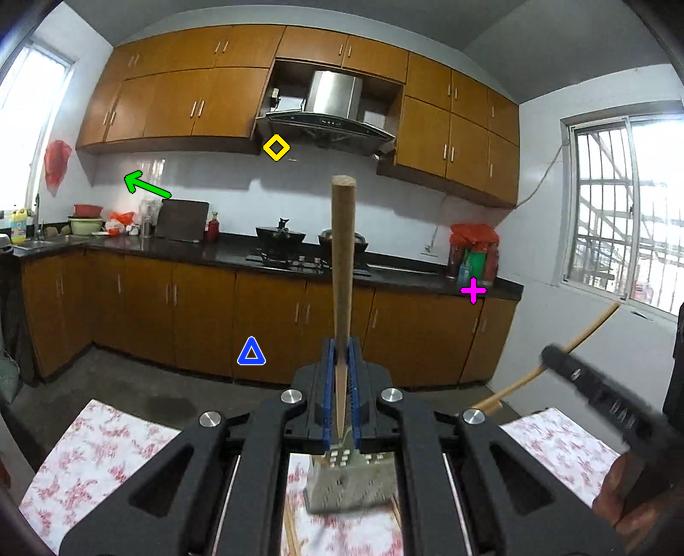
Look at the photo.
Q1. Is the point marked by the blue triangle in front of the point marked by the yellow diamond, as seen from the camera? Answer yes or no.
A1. Yes

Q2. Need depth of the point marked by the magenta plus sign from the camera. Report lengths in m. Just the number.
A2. 1.65

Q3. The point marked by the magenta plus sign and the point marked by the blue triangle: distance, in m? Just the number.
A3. 1.48

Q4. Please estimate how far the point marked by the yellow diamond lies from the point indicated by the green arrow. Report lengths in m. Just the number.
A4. 1.34

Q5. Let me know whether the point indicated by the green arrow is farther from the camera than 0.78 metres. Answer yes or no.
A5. Yes

